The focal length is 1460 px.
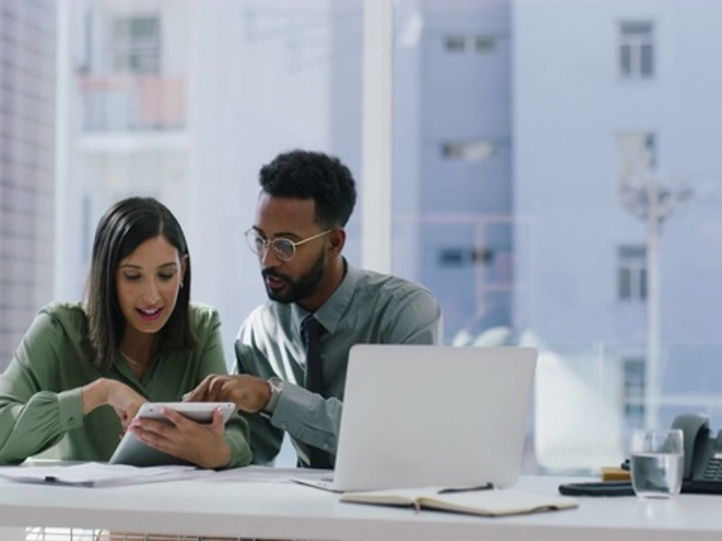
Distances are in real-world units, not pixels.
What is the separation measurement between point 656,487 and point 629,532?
40 cm

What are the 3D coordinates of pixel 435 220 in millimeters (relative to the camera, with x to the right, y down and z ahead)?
(226, -153, 4425)

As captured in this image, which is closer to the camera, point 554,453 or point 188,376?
point 188,376

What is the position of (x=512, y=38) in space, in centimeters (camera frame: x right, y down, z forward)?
(46, -70, 440)

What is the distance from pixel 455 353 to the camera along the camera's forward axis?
95.7 inches

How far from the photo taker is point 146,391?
3317 mm

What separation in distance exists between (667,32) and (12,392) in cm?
229

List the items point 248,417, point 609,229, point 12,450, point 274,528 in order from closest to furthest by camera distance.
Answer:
point 274,528 → point 12,450 → point 248,417 → point 609,229

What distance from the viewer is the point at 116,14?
15.6 feet

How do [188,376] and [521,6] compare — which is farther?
[521,6]

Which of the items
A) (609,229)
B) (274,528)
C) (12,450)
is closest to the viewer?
(274,528)

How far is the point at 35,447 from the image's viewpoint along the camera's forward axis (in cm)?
293

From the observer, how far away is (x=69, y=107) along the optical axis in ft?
15.7

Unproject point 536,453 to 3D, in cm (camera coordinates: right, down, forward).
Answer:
(53, 55, 440)

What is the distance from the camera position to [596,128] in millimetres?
4350

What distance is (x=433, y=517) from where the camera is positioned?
7.12 ft

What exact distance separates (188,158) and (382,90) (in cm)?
68

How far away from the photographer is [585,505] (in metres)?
2.35

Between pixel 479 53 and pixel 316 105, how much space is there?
0.53 m

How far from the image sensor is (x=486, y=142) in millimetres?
4374

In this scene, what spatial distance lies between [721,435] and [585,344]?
1.67 metres

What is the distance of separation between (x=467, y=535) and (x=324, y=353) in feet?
4.75

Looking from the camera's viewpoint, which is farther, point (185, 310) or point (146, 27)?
point (146, 27)
